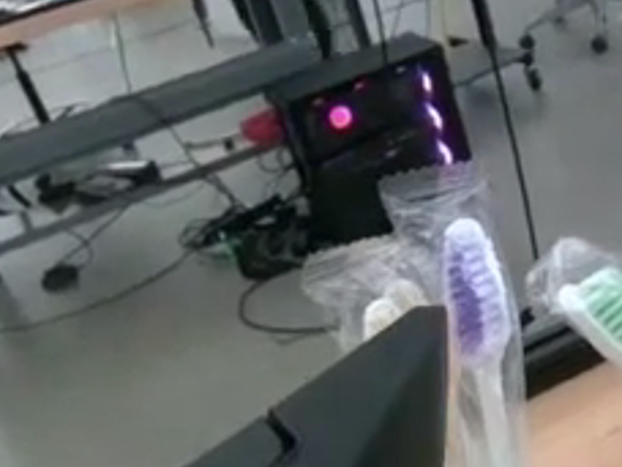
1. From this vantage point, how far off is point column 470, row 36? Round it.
about 345 cm
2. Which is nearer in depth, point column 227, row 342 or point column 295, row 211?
point column 227, row 342
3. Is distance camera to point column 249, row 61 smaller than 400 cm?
yes
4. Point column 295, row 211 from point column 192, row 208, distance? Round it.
about 64 cm
